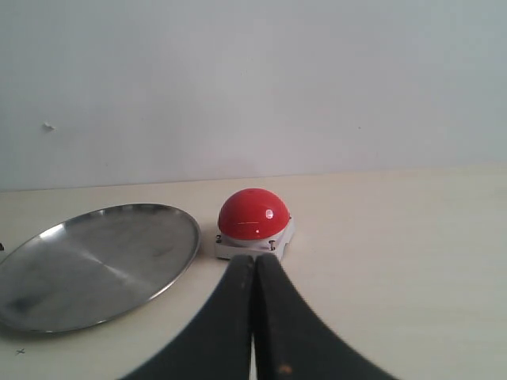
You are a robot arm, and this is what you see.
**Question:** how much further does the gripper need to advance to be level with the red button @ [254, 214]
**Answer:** ~318 mm

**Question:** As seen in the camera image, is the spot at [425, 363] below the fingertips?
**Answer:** yes

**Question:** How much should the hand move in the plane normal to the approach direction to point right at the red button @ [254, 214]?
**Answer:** right: 6 mm, down: 135 mm

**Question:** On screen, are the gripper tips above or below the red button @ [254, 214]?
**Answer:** below

